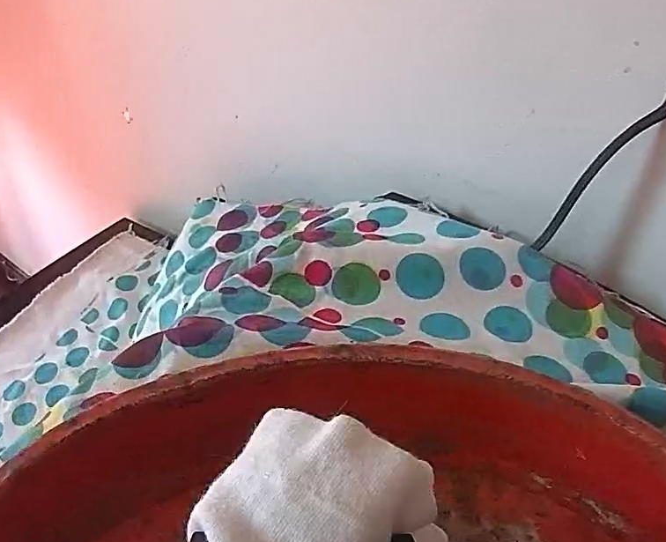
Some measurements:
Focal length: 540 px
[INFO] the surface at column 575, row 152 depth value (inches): 10.7
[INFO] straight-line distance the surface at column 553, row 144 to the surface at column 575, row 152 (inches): 0.5
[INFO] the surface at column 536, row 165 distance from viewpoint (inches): 11.4
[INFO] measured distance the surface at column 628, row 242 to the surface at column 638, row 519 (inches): 6.4
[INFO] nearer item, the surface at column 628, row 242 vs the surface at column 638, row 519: surface at column 638, row 519
